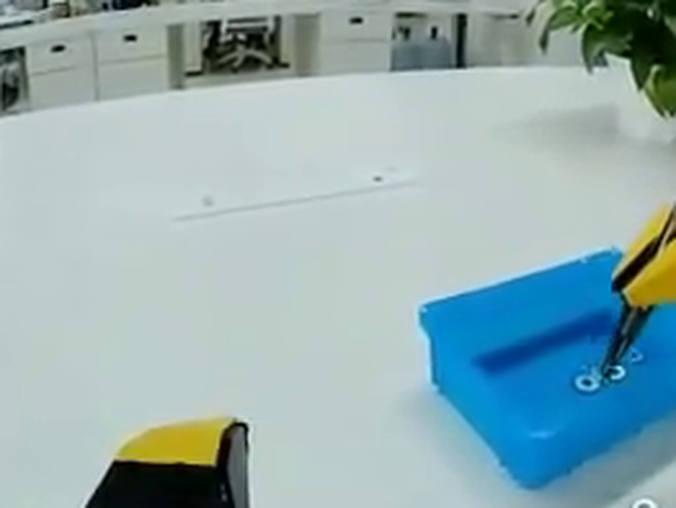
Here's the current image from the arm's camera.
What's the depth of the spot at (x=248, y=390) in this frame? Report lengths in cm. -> Approximately 34.7 cm
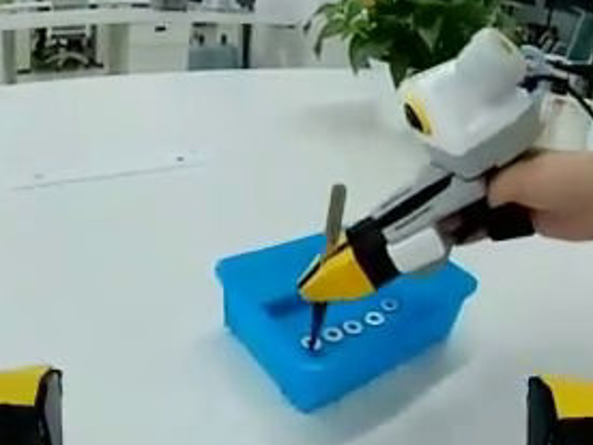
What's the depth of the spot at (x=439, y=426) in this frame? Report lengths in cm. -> Approximately 27.3 cm
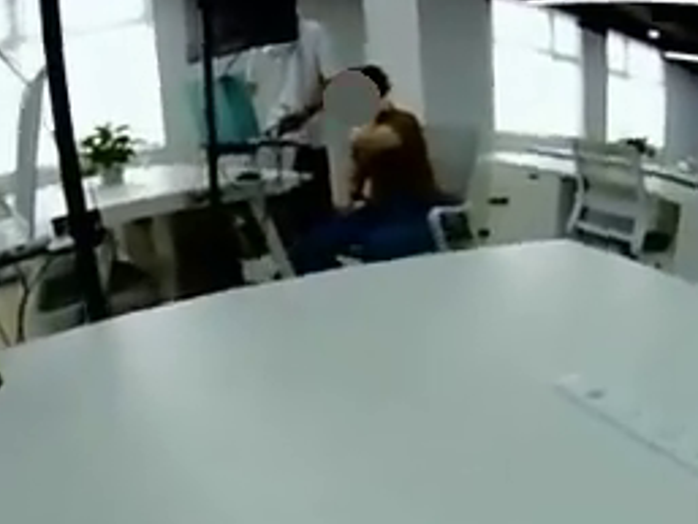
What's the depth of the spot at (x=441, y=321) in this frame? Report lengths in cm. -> Approximately 66.9 cm
